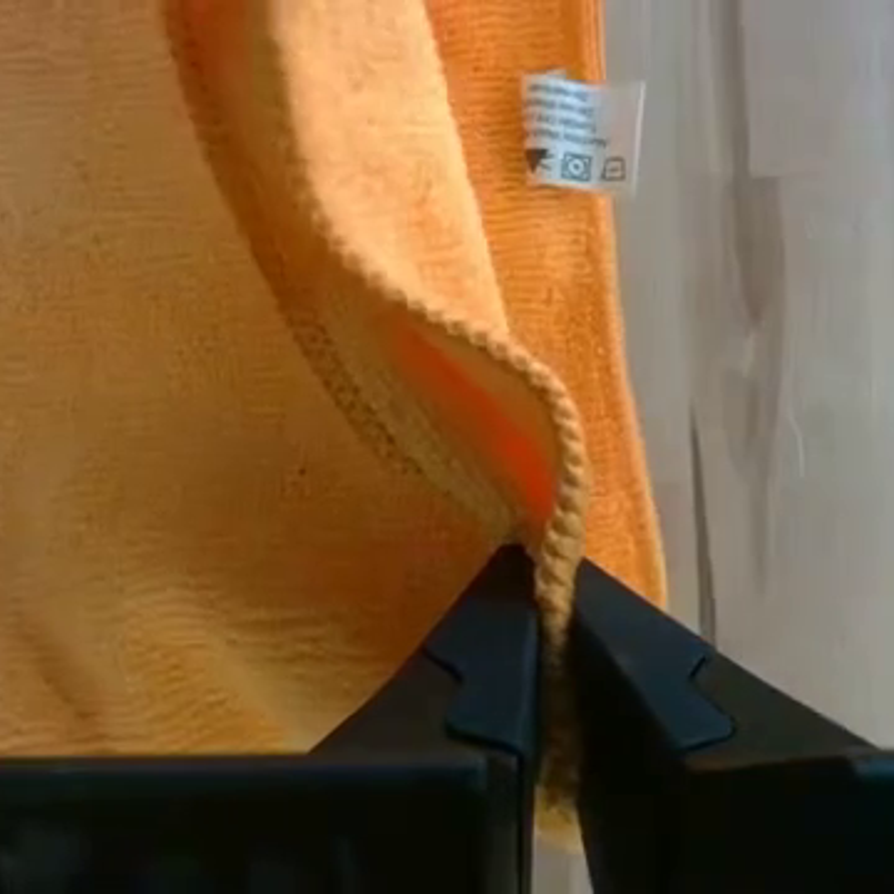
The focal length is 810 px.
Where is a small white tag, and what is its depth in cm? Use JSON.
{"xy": [582, 115], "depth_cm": 15.3}
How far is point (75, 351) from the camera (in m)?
0.135
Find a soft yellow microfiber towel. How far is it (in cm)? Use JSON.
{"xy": [157, 371], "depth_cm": 13.8}
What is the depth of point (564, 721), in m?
0.089
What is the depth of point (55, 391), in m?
0.135
